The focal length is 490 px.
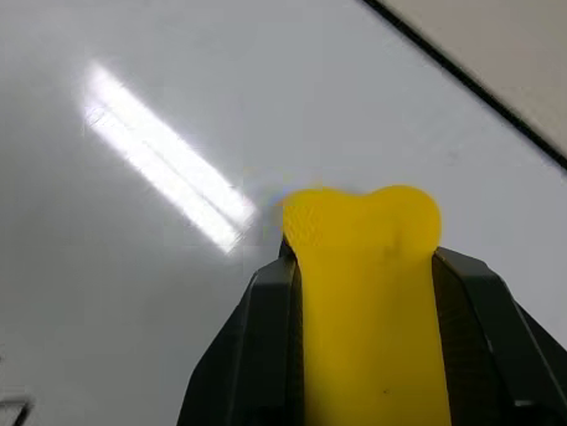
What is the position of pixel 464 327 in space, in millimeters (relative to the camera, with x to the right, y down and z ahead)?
(28, 18, 75)

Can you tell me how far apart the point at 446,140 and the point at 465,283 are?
0.05 meters

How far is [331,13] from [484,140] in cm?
5.2

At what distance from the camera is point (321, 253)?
0.10 meters

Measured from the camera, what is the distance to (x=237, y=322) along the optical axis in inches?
2.99

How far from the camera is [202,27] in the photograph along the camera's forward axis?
0.13 metres

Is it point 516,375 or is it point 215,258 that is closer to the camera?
point 516,375

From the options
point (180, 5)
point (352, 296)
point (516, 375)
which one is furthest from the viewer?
point (180, 5)

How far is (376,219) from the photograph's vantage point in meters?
0.10

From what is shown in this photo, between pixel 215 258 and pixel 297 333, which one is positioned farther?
pixel 215 258

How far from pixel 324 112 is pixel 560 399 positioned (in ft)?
0.28

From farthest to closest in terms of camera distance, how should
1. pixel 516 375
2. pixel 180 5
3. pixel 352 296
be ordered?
pixel 180 5 → pixel 352 296 → pixel 516 375

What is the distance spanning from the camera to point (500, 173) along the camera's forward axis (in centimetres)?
12.0

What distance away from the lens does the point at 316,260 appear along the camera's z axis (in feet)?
0.32

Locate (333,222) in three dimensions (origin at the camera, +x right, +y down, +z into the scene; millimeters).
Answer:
(10, 2, 99)

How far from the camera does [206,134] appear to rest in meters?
0.12

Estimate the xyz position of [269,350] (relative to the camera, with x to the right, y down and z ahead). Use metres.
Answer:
(-0.002, 0.019, 0.068)

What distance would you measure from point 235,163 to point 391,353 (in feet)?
0.19

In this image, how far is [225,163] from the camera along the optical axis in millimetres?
119

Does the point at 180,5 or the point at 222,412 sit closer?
the point at 222,412

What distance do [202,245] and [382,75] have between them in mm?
62

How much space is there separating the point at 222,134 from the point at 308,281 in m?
0.05

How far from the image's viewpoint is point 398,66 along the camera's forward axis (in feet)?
0.41
